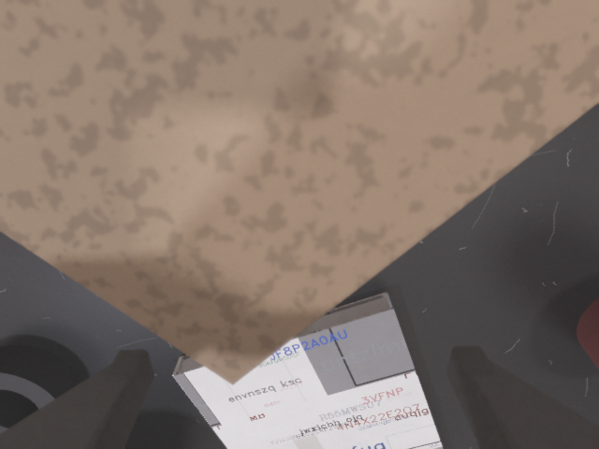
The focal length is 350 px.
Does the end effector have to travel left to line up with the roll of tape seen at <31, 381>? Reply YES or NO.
YES
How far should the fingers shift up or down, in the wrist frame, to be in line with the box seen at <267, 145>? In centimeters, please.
5.4 cm up
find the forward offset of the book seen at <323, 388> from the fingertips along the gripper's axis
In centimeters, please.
6.8 cm
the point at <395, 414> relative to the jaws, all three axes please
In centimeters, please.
5.5 cm to the right / 11.8 cm down / 6.7 cm forward
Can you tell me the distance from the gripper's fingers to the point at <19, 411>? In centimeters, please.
21.8 cm
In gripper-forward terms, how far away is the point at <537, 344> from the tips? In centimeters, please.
8.2 cm
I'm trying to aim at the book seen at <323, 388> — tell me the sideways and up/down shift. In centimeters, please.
1.3 cm to the right / 9.7 cm down
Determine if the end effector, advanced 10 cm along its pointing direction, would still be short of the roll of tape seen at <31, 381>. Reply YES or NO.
NO
